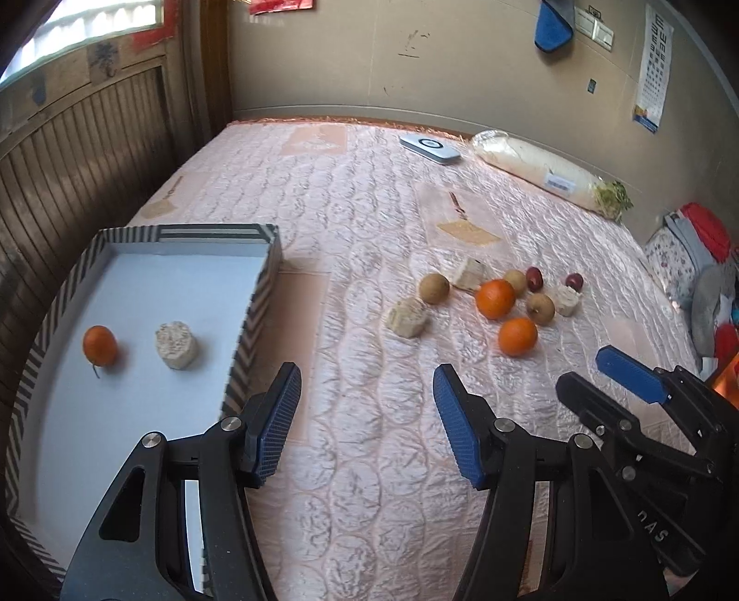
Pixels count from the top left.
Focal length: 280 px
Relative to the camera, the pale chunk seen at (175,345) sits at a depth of 16.0 centimetres.
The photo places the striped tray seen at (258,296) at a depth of 18.1 centimetres.
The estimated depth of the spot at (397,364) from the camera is 19.1 centimetres.
